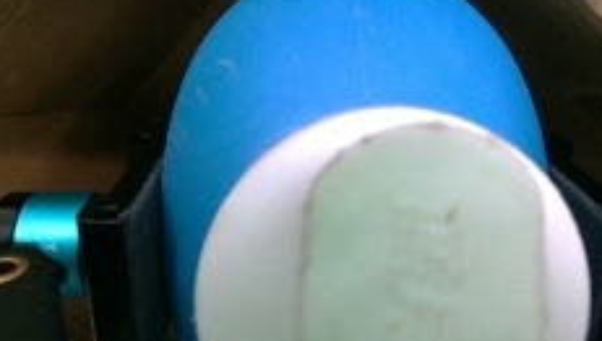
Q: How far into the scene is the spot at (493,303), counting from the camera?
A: 2.5 inches.
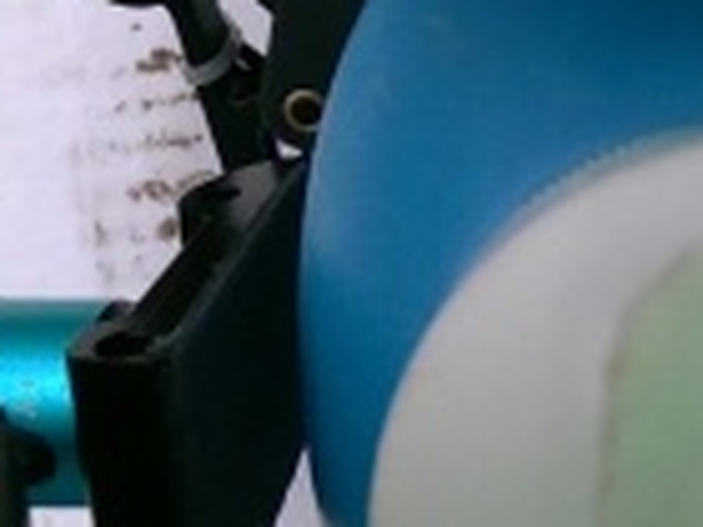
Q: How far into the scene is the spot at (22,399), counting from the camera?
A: 3.4 inches.
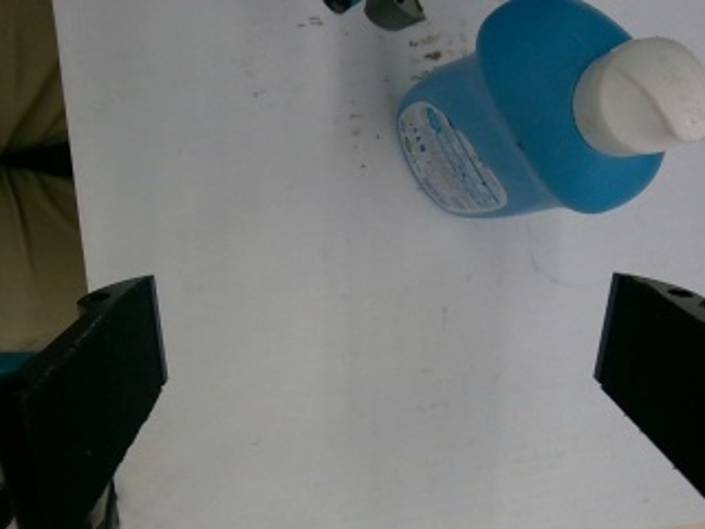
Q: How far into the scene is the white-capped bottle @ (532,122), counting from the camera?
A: 6.5 inches.
